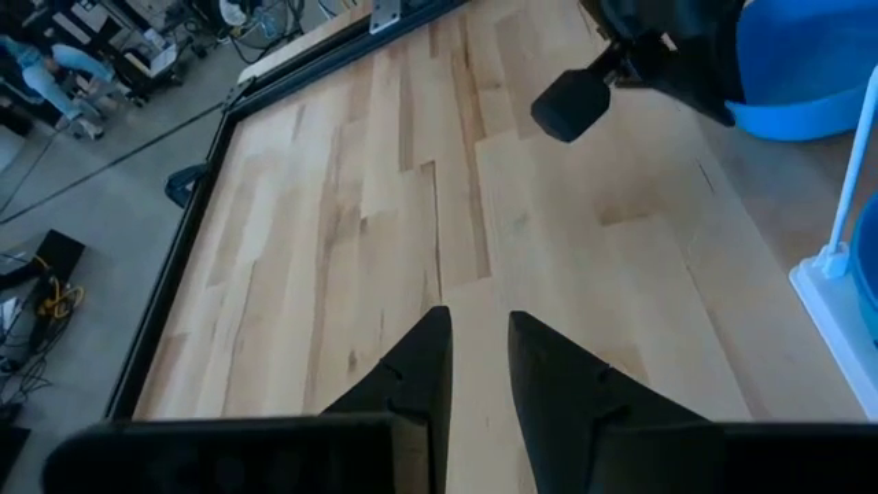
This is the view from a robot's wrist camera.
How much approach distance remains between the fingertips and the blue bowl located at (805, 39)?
approx. 0.236 m
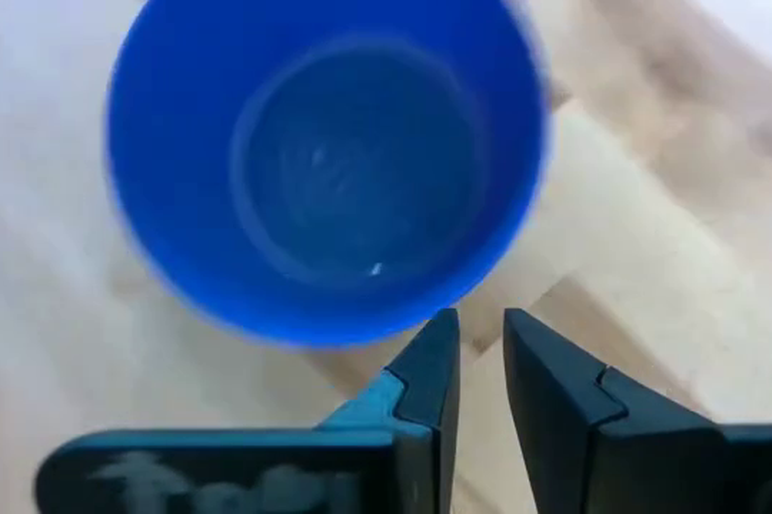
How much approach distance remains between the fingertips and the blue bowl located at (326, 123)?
approx. 0.070 m
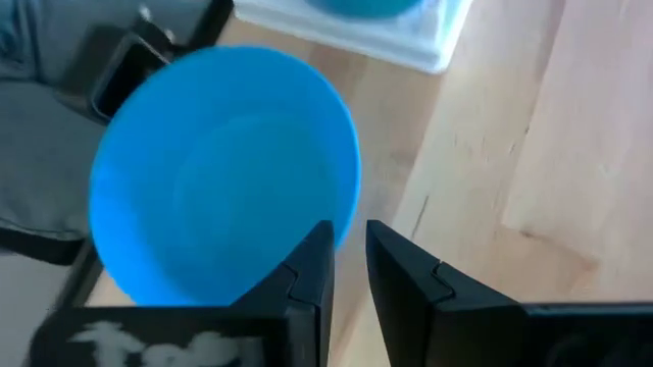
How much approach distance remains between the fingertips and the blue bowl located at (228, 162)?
approx. 0.076 m
